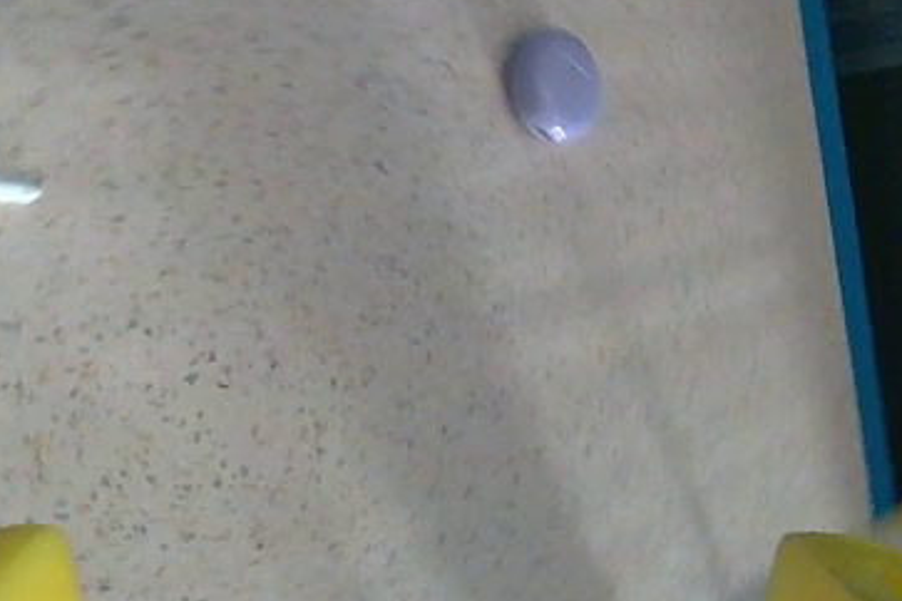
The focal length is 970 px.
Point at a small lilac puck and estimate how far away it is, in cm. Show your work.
Location: (552, 78)
Endpoints: (552, 28), (552, 140)
Size in the image = 140 - 28 = 112 px
True size ≈ 4.8 cm
Distance = focal length * true size / size in the image = 970 * 4.8 / 112 = 41.6 cm
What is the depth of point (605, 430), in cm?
44.7
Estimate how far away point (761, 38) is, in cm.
59.3
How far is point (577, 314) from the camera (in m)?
0.443
